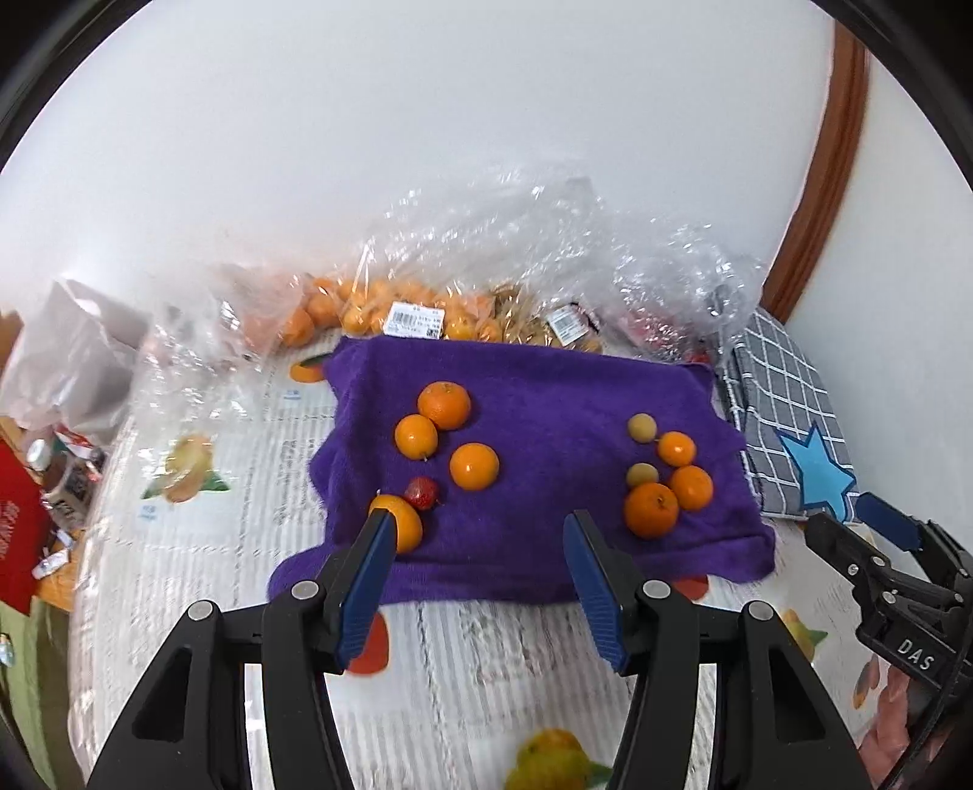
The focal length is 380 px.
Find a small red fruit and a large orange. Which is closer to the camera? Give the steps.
Small red fruit: pixel (420, 494), depth ≈ 24.2 cm
Large orange: pixel (444, 401), depth ≈ 28.5 cm
Compare the depths: 24.2 < 28.5
Closer to the camera: small red fruit
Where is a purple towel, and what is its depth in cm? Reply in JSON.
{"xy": [552, 409], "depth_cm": 33.4}
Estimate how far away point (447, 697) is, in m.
0.175
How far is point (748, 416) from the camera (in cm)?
33.2
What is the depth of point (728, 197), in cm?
39.6
